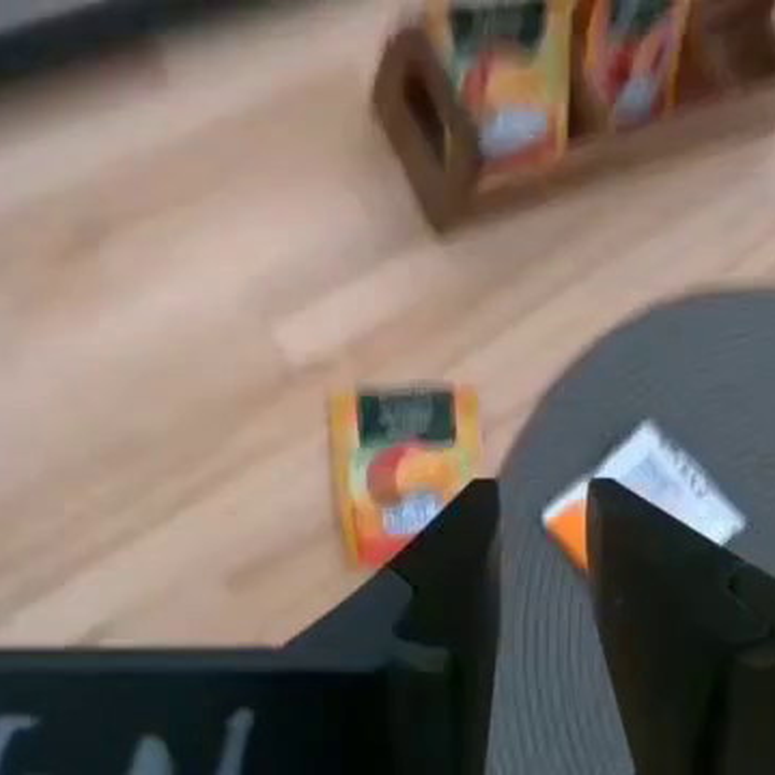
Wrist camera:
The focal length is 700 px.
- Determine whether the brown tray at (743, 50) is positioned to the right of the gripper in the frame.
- Yes
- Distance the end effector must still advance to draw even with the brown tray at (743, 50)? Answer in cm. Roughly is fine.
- Approx. 36 cm
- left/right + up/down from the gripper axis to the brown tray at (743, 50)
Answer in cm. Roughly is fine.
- 14 cm to the right and 11 cm up
